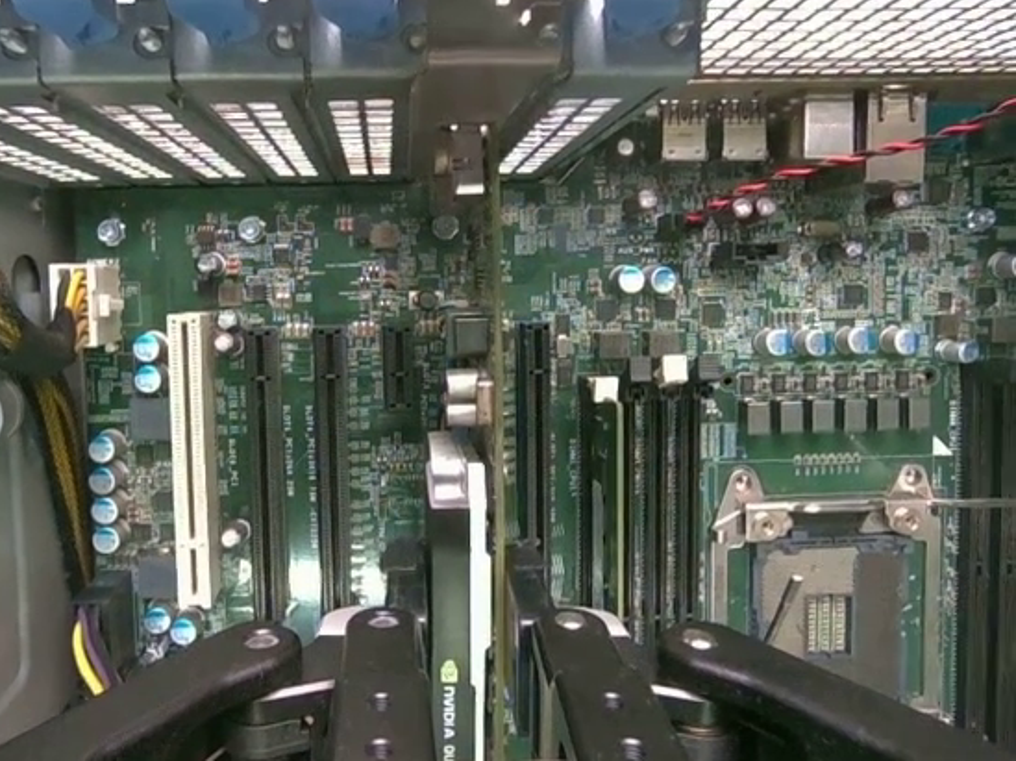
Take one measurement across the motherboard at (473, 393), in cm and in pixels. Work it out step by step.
Real size ≈ 27.7 cm
Endpoints: (85, 372), (965, 421)
Size in pixels = √((965 − 85)² + (421 − 372)²) = 881 px
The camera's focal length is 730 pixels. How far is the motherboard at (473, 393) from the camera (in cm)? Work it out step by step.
Distance from the camera = focal length × real size / size in pixels = 730 × 27.7 / 881 = 23.0 cm
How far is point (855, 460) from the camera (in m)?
0.230
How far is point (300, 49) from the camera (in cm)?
11.1
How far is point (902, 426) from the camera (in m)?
0.227
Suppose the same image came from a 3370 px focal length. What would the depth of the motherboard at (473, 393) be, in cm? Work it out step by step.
Distance from the camera = focal length × real size / size in pixels = 3370 × 27.7 / 881 = 106.0 cm
